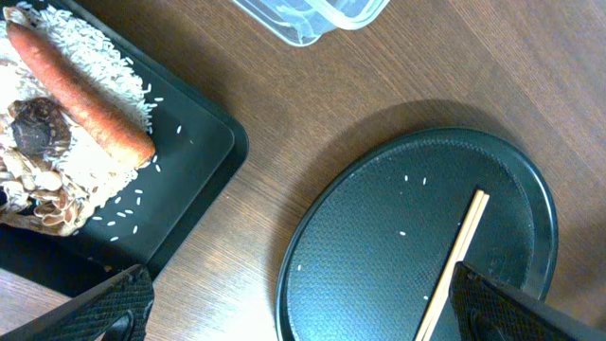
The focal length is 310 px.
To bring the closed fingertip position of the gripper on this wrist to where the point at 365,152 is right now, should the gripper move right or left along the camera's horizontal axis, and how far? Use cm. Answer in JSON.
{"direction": "right", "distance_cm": 6.5}

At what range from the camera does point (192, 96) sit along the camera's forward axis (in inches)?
10.30

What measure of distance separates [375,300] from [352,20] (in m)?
0.30

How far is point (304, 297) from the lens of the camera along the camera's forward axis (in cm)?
33.5

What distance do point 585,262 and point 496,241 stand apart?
18.1cm

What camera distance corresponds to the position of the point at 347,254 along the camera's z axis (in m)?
0.34

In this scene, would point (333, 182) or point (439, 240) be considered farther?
point (439, 240)

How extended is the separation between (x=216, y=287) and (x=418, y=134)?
0.26m

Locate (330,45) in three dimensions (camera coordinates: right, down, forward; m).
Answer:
(0.025, -0.117, 0.286)

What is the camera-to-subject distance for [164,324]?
0.996 ft

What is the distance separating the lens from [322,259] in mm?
329

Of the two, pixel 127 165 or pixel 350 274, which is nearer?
pixel 127 165

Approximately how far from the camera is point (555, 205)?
1.319ft

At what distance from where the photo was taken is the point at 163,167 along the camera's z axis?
0.27 m

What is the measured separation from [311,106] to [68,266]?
0.831ft

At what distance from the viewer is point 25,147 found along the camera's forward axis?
212 millimetres

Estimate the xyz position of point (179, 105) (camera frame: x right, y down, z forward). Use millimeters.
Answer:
(-106, -56, 262)

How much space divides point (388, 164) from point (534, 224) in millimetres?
227

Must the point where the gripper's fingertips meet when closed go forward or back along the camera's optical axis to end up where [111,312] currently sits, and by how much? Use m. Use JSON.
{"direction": "back", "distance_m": 0.020}

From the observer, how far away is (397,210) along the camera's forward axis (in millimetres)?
338

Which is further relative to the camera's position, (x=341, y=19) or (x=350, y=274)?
(x=350, y=274)

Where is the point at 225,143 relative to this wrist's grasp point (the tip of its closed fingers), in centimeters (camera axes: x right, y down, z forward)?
(-7.0, -5.9, 18.3)

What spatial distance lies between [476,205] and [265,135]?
262mm

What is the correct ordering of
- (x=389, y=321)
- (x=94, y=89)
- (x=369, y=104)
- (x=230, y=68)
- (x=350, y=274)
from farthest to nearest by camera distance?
1. (x=389, y=321)
2. (x=350, y=274)
3. (x=369, y=104)
4. (x=230, y=68)
5. (x=94, y=89)

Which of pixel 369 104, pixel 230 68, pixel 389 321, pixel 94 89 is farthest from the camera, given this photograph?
pixel 389 321

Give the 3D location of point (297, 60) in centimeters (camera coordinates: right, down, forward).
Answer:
(-0.6, -10.2, 28.1)

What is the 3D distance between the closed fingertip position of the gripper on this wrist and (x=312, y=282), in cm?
25.3
